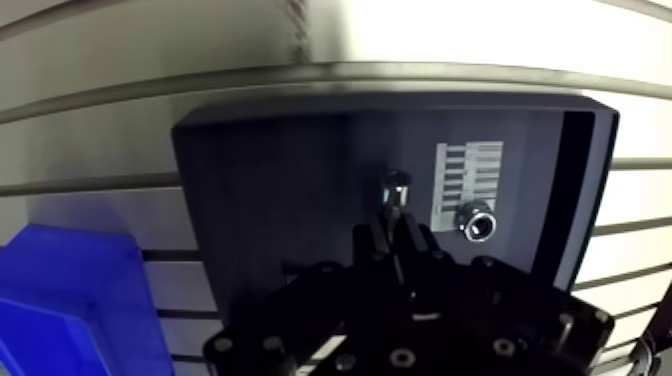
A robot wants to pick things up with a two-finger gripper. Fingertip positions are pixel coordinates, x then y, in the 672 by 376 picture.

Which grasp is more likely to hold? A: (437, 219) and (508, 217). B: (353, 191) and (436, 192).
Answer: A

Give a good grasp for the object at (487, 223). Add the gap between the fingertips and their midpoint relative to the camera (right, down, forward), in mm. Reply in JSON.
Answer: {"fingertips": [[442, 240], [507, 195]], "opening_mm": 43, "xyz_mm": [82, 14, 193]}

